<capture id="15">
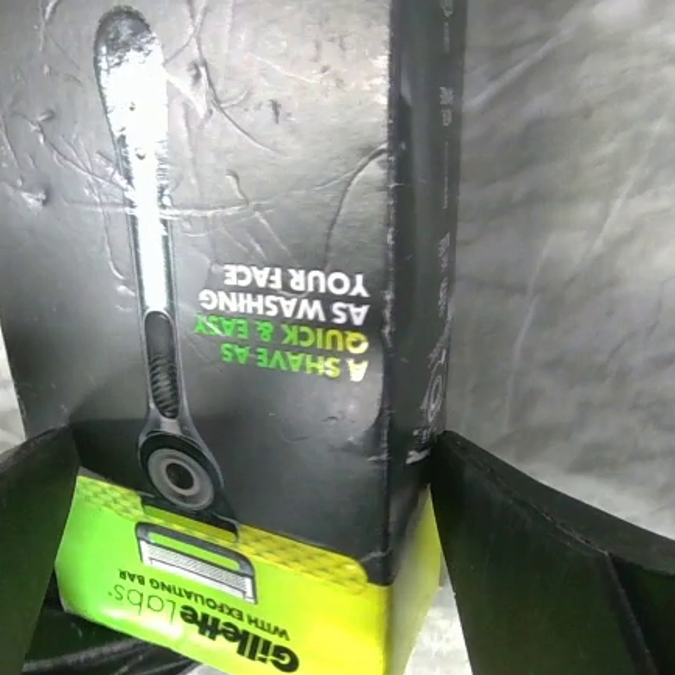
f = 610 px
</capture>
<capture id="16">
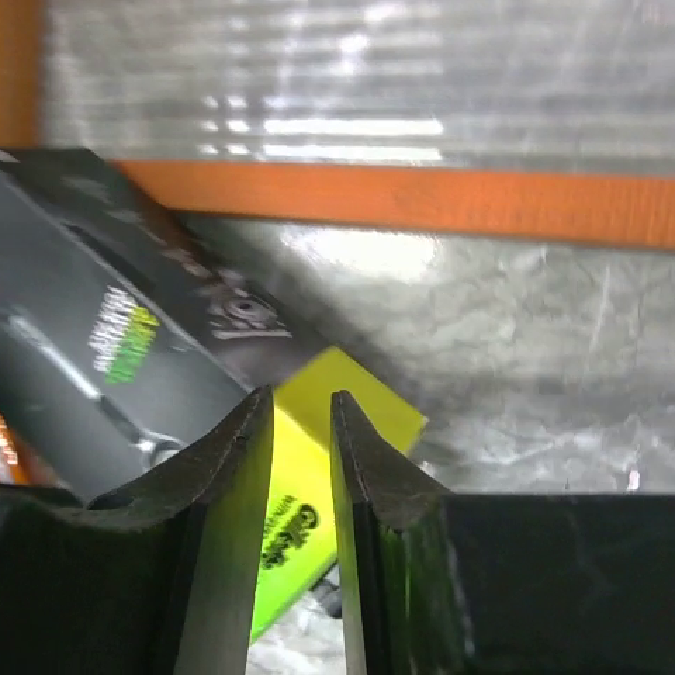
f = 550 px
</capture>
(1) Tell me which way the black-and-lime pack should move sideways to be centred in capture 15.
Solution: Right.
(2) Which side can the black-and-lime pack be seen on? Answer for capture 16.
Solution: Left.
